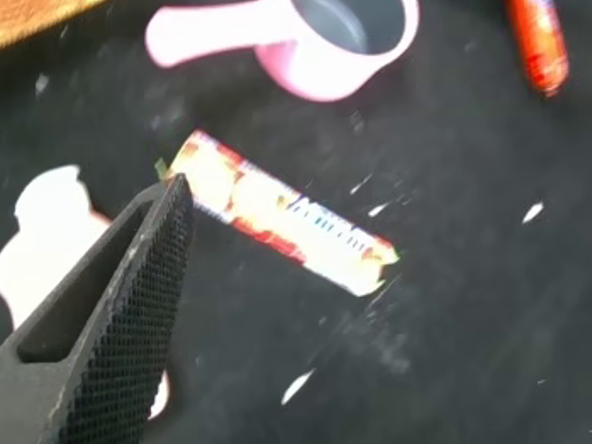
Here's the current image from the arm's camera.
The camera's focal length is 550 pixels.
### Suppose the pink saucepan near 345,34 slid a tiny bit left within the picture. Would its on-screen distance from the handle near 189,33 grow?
No

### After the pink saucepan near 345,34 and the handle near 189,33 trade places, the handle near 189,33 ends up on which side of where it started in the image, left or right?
Right

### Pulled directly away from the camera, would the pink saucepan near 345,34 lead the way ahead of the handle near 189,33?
Yes

